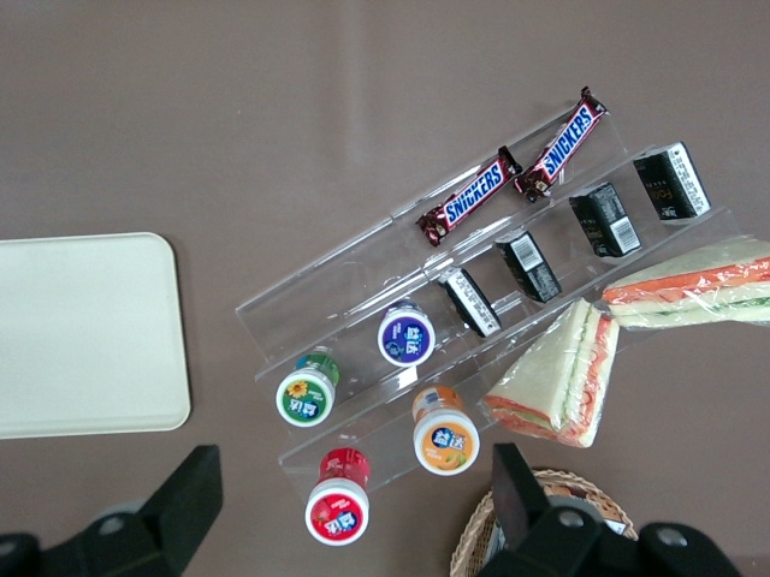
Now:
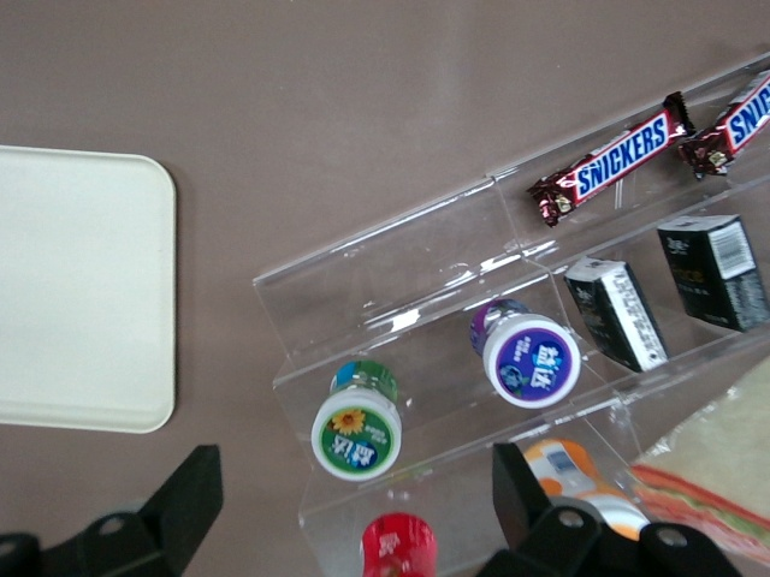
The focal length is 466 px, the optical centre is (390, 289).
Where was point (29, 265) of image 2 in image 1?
[75, 318]
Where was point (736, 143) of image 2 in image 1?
[551, 174]
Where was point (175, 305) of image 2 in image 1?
[182, 334]
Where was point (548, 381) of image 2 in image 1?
[416, 349]
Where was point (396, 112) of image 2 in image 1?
[320, 179]
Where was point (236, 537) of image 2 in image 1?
[247, 501]
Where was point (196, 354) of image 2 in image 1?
[201, 367]
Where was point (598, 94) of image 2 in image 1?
[460, 148]
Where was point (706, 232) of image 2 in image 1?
[509, 243]
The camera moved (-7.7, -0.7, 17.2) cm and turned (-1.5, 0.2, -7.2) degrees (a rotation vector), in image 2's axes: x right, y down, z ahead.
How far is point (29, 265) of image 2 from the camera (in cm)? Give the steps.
Match in image 1: (75, 318)
Lens distortion: small
Without the rotation = (75, 318) rotated by (1.5, -0.2, 7.2) degrees = (72, 266)
Shift in x = 72 − 29 = 43 px
Pixels from centre = 72 − 390 = -318 px
Depth = (focal length × move right − pixels from centre × move ahead) ÷ shift = (466 × (-7.7) − (-318) × 17.2) ÷ 43 = (-3588.2 − (-5469.6)) ÷ 43 = 1881.4 ÷ 43 = 43.8 cm
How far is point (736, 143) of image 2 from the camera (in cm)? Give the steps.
Match in image 1: (551, 174)
Lens distortion: small
Without the rotation = (551, 174) rotated by (1.5, -0.2, 7.2) degrees = (564, 182)
Shift in x = 564 − 736 = -172 px
Pixels from centre = 564 − 390 = 174 px
Depth = (focal length × move right − pixels from centre × move ahead) ÷ shift = (466 × (-7.7) − 174 × 17.2) ÷ (-172) = (-3588.2 − 2992.8) ÷ (-172) = -6581 ÷ (-172) = 38.3 cm
